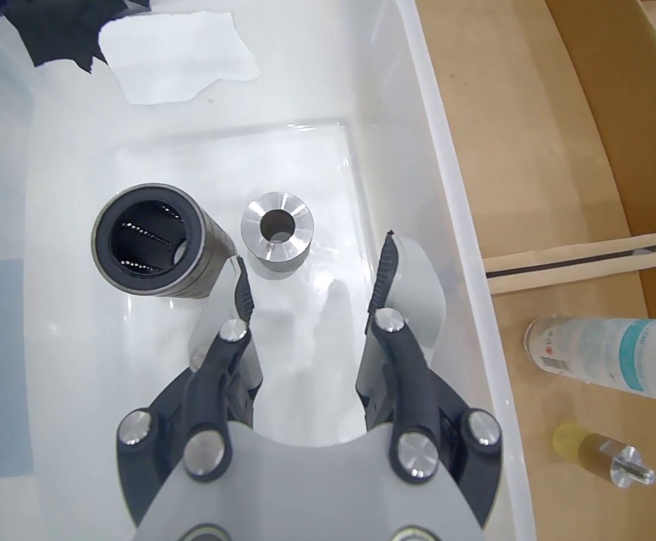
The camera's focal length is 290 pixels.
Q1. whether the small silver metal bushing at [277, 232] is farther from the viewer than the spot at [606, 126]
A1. No.

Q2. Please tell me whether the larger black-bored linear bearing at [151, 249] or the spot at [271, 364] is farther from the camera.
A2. The spot at [271, 364].

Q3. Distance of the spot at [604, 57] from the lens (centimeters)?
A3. 21.2 cm.

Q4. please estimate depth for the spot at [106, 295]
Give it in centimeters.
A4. 18.2 cm.

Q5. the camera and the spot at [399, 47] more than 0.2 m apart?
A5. No.

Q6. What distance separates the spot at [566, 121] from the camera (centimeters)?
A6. 23.0 cm.

